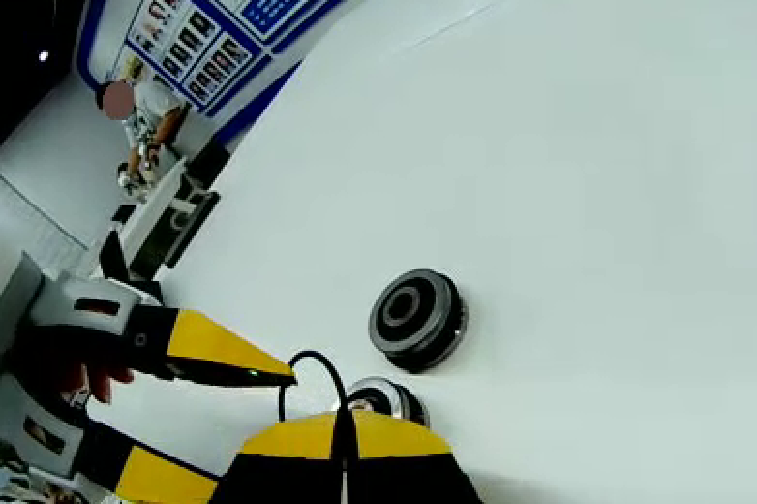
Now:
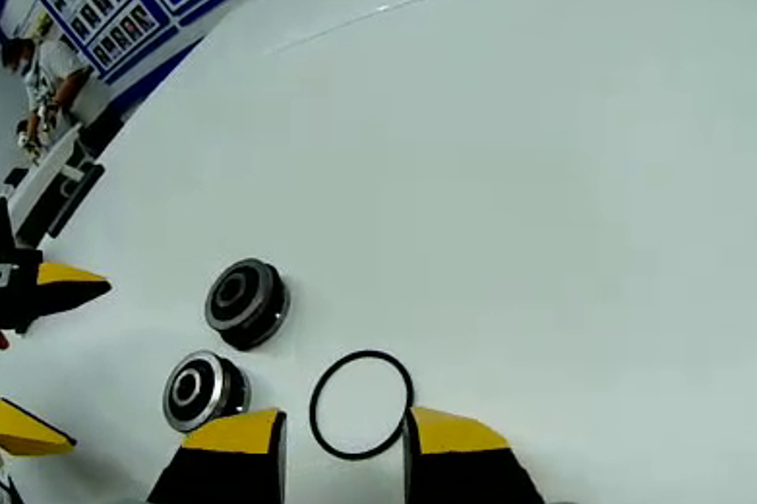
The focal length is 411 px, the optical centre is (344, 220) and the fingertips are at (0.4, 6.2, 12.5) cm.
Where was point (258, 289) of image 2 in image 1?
[435, 304]
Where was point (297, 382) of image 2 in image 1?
[484, 405]
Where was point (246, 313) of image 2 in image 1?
[424, 331]
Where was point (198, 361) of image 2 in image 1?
[367, 389]
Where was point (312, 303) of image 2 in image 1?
[493, 315]
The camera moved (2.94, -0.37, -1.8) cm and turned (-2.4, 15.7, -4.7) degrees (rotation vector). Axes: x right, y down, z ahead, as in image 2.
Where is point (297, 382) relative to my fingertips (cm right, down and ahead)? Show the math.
Same point in image 1: (484, 405)
Lens distortion: too large to triangulate
Depth: about 16.6 cm
Right of the camera: about -2.0 cm
Down from the camera: about 7.0 cm
Offset = (right, down, depth) - fingertips = (-2.0, 7.0, 16.6) - (0.4, 6.2, 12.5) = (-2.4, 0.8, 4.1) cm
If I closed now, would that point be between the fingertips? no
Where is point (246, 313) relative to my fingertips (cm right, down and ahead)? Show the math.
Same point in image 1: (424, 331)
Lens distortion: too large to triangulate
Depth: about 18.2 cm
Right of the camera: about -4.5 cm
Down from the camera: about 4.3 cm
Offset = (right, down, depth) - fingertips = (-4.5, 4.3, 18.2) - (0.4, 6.2, 12.5) = (-4.9, -1.9, 5.7) cm
If I closed now, would that point be between the fingertips? no
